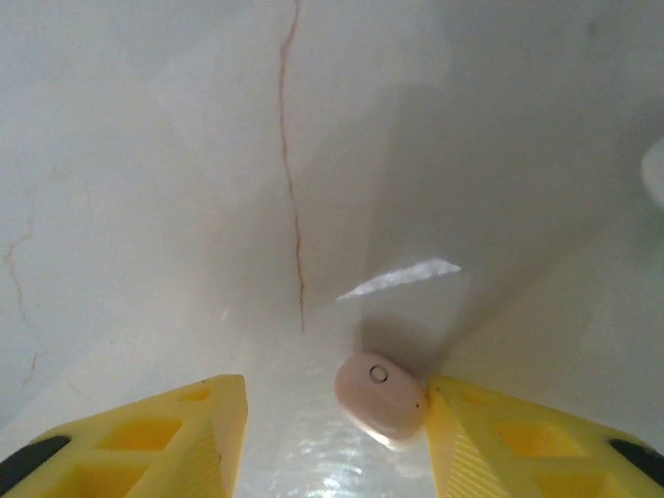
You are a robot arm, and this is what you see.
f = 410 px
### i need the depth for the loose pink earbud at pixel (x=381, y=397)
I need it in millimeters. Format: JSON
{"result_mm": 87}

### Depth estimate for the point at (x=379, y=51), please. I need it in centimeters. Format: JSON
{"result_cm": 6.1}

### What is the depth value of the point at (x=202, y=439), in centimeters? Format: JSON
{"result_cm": 6.6}

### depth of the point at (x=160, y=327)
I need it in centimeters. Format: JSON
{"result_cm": 11.9}

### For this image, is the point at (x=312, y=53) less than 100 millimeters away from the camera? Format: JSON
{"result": true}

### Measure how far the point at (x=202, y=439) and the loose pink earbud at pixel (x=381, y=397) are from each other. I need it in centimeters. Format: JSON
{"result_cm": 3.8}

